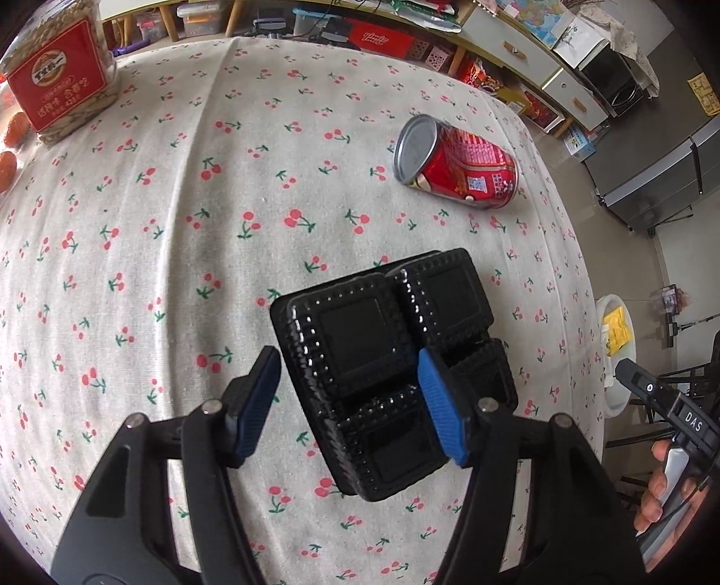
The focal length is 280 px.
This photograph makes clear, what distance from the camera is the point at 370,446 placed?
9.6cm

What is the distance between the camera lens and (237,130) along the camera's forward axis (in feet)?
0.517

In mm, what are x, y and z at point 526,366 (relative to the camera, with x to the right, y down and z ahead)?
(135, 63, 170)

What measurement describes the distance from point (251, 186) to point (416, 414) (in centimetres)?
14.9

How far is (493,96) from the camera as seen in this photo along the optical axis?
807 mm

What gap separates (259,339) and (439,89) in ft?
0.986

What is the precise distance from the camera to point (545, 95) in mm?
821

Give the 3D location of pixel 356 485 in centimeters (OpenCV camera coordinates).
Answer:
(0.3, 8.5, 9.4)

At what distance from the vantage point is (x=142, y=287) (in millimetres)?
114

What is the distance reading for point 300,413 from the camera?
12.6 centimetres

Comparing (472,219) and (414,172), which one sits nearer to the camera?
(414,172)

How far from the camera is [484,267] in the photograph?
182mm

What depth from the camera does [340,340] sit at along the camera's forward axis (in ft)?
0.347

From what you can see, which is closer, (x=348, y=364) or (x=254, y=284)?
(x=348, y=364)

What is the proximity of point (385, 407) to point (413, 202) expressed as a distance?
133 millimetres

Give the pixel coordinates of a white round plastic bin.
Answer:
(626, 350)

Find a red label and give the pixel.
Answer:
[59,72]

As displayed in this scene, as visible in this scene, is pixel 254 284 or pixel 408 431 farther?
pixel 254 284

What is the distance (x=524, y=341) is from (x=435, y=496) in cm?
12.9
